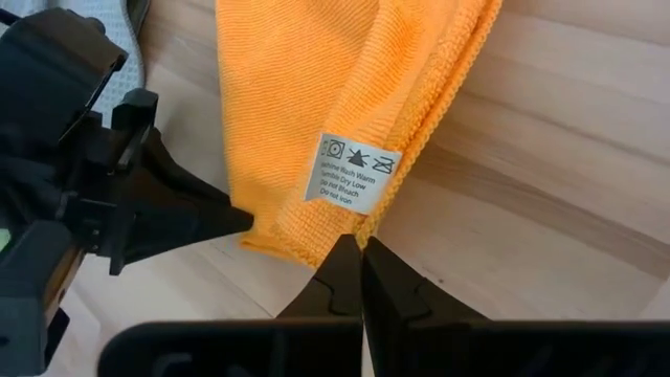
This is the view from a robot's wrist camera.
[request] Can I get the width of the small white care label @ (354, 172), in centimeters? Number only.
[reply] 2.8
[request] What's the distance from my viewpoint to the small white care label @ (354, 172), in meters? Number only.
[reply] 0.123
